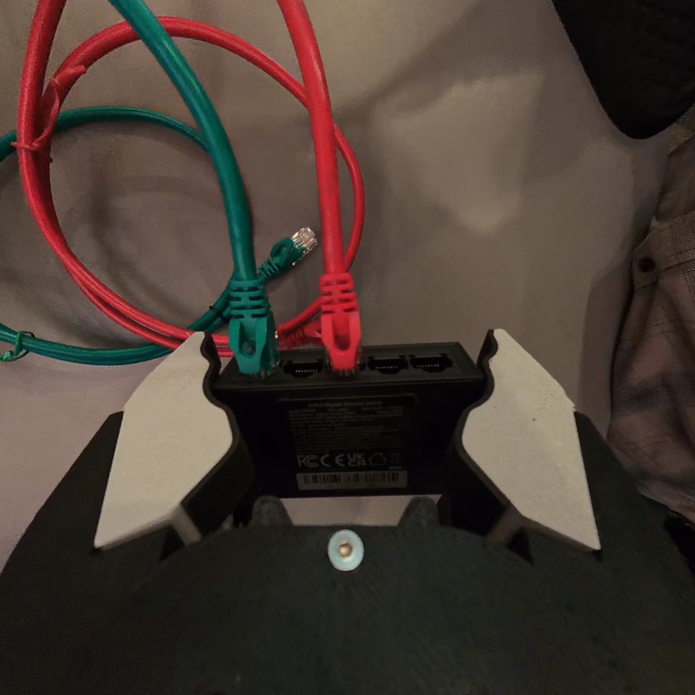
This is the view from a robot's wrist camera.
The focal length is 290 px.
Operator: Which lies at a shorter distance from the camera: pixel (129, 332) or pixel (660, 308)?
[A] pixel (660, 308)
[B] pixel (129, 332)
Robot: B
Operator: Range to pixel (250, 375)?
[A] 94mm
[B] 245mm
[C] 394mm
[D] 152mm
Robot: A
Operator: What's the camera's distance to pixel (483, 123)?
[A] 400mm
[B] 210mm
Robot: B
Operator: Estimate the camera's range to pixel (448, 395).
[A] 89mm
[B] 50mm
[C] 157mm
[D] 28mm
Robot: A
Operator: Check whether pixel (391, 95) lies at a greater depth than pixel (210, 362).
[A] No
[B] Yes
Robot: B
Operator: Determine the distance from pixel (660, 308) to pixel (210, 362).
[A] 306mm
[B] 1472mm
[C] 872mm
[D] 516mm
Robot: A
Operator: If you stretched a string from pixel (391, 95) straight to pixel (250, 375), how long would it be?
[A] 375mm
[B] 209mm
Robot: B
